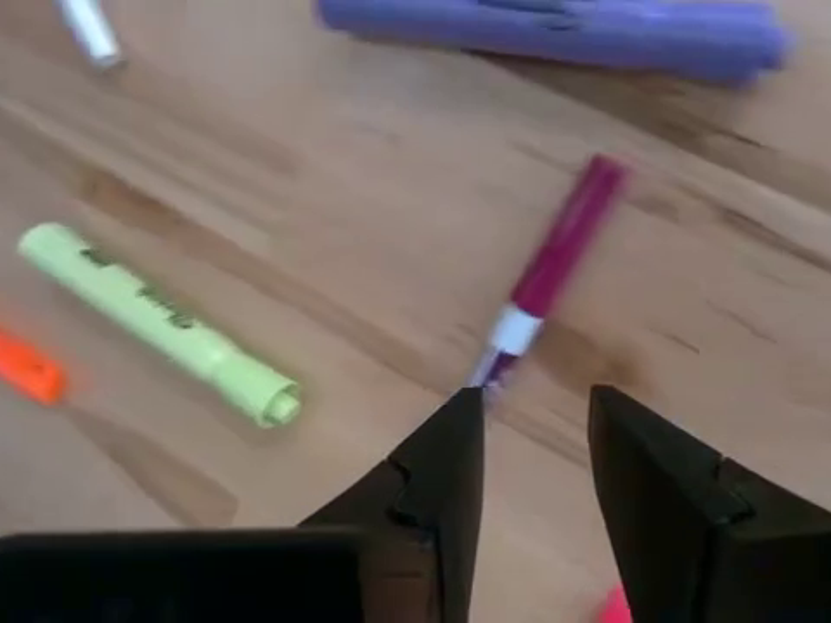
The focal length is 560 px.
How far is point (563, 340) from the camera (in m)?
0.165
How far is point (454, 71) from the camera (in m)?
0.160
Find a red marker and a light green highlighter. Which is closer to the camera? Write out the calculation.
Red marker: at (591, 199), depth: about 14.8 cm
Light green highlighter: at (64, 256), depth: about 20.3 cm
Depths: 14.8 < 20.3
Closer to the camera: red marker
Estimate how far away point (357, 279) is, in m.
0.183
